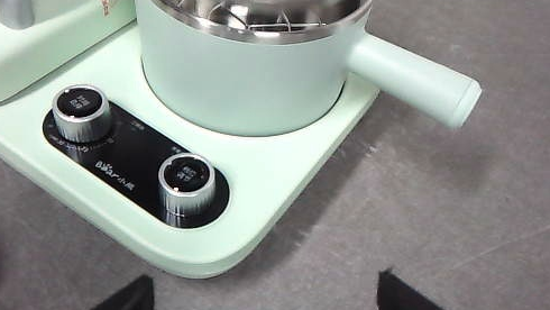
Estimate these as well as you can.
Q1. If the photo were rotated 360 degrees, which side would the pot handle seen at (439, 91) end up on, left or right?
1) right
2) left
A1. 1

Q2. Which side border of the image, left or right, has less space between it and the pot handle?
1) left
2) right
A2. 2

